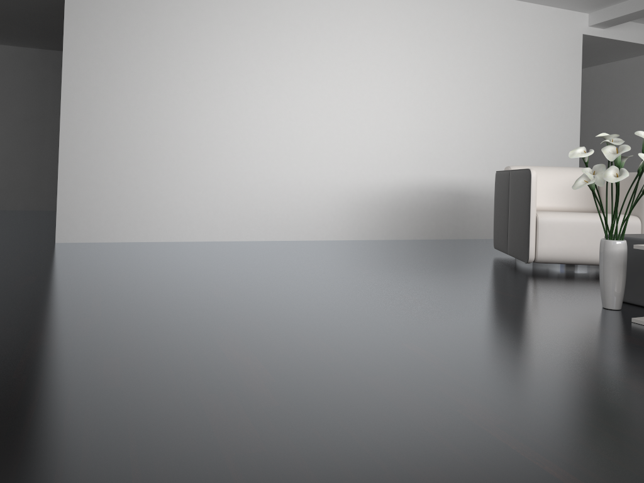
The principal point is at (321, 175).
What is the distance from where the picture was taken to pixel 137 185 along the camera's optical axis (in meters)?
4.43

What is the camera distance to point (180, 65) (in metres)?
4.55

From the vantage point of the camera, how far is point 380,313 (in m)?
2.26

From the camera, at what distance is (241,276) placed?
9.92 ft

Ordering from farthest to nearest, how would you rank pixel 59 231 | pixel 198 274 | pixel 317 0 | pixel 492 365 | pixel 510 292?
pixel 317 0
pixel 59 231
pixel 198 274
pixel 510 292
pixel 492 365

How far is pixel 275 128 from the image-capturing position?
4.85 m

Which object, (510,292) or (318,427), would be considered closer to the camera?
(318,427)

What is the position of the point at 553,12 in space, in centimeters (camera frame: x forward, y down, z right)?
(599, -176, 251)

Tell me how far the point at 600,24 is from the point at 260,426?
6231mm

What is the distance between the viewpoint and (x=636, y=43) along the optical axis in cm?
644

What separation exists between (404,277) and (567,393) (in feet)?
5.64

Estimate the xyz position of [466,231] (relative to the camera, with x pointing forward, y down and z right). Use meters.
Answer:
(5.58, 0.57, 1.46)

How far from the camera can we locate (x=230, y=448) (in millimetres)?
1088

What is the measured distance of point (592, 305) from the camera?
8.40 ft

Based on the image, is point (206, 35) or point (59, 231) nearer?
point (59, 231)

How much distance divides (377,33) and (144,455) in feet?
15.2

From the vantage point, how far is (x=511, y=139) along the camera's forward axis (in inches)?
228

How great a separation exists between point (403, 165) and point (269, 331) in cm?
356

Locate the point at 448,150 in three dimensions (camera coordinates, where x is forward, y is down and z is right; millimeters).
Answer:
(5499, -243, 1252)

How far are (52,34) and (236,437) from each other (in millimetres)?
6982

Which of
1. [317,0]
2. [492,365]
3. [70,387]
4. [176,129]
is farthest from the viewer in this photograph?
[317,0]

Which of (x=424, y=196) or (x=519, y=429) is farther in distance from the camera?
(x=424, y=196)

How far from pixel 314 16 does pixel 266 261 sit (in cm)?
245
